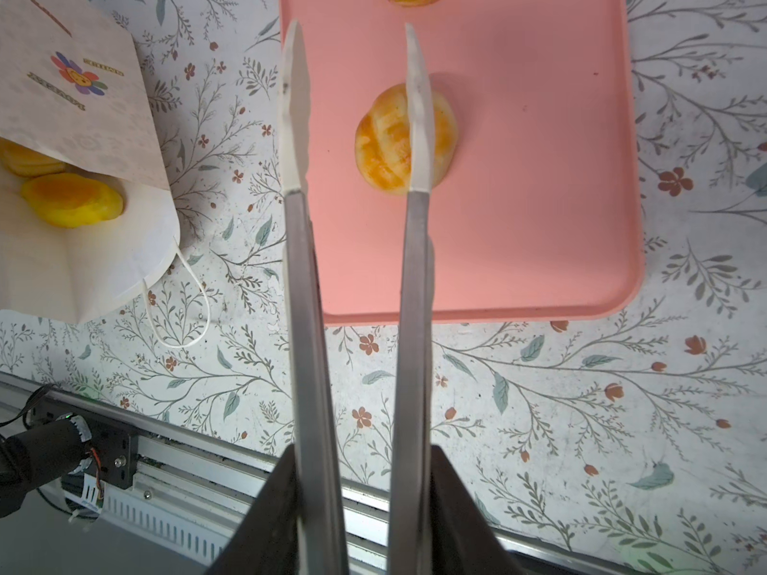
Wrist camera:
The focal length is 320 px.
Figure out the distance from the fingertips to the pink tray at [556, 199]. 23.1 cm
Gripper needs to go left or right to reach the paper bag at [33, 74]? left
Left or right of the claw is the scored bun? right
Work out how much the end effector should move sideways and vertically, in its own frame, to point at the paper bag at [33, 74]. left 27.3 cm and up 11.0 cm
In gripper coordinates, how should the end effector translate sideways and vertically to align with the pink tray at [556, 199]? right 14.5 cm and up 3.0 cm
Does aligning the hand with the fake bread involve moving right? no
